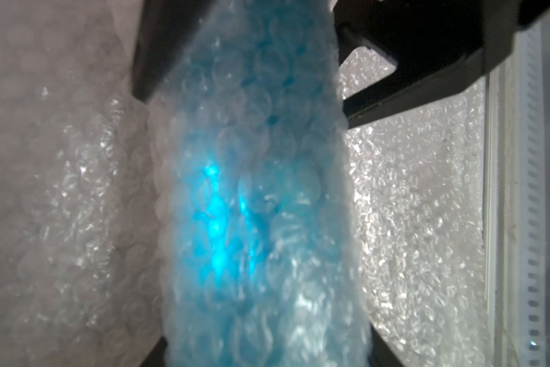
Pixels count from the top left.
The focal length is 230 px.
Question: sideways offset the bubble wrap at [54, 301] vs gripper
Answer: Left: 8.1 cm

